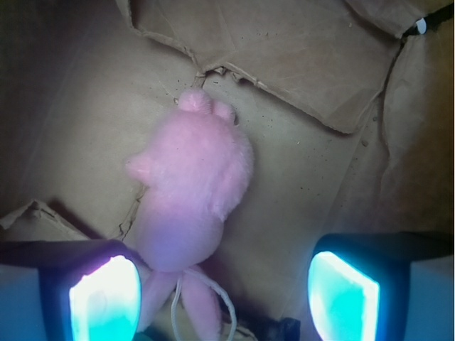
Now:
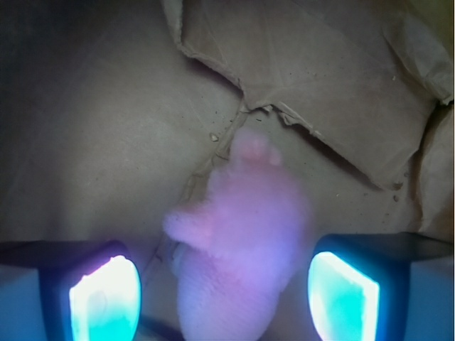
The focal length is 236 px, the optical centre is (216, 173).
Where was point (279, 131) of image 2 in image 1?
[235, 89]
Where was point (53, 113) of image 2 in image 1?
[56, 97]
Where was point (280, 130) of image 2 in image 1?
[236, 88]
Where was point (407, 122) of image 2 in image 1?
[366, 65]
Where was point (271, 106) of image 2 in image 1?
[221, 67]
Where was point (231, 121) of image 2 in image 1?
[191, 86]
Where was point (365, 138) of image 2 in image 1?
[314, 84]
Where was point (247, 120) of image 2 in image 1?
[205, 83]
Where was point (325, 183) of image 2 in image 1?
[285, 132]
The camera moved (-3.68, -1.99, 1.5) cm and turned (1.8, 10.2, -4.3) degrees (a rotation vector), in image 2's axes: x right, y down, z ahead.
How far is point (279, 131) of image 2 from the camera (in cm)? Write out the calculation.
Match in image 1: (235, 89)
Lens distortion: small
Without the rotation = (235, 89) rotated by (-1.8, -10.2, 4.3) degrees = (199, 97)
Disparity in x = 199 - 279 = -80 px
Pixels from centre = 199 - 216 = -17 px
Depth = (focal length × move right - pixels from centre × move ahead) / disparity = (236 × (-3.68) - (-17) × 1.5) / (-80) = (-868.48 - (-25.5)) / (-80) = -842.98 / (-80) = 10.5 cm
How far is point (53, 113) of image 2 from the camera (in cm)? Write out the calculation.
Match in image 1: (56, 97)
Lens distortion: too large to triangulate
Estimated depth ≈ 8.7 cm
